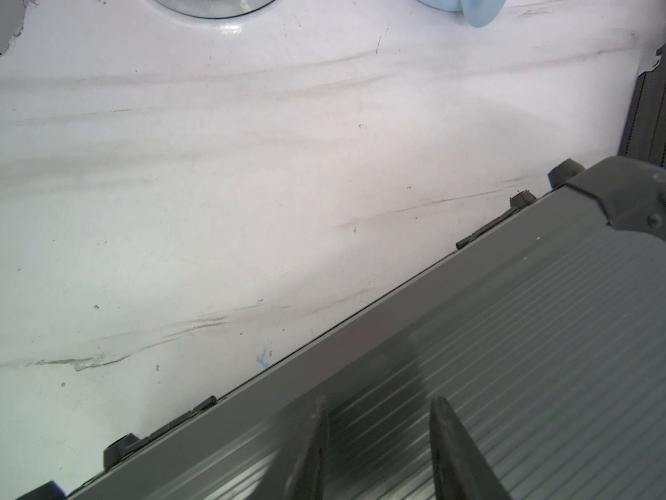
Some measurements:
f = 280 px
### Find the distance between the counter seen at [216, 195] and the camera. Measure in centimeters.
21.1 cm

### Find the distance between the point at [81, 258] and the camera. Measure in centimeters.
20.6 cm

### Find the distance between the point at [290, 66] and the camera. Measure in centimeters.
22.6 cm

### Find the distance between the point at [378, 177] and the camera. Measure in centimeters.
21.1 cm

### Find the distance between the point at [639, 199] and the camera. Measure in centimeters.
10.9 cm

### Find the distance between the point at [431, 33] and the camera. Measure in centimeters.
22.4 cm

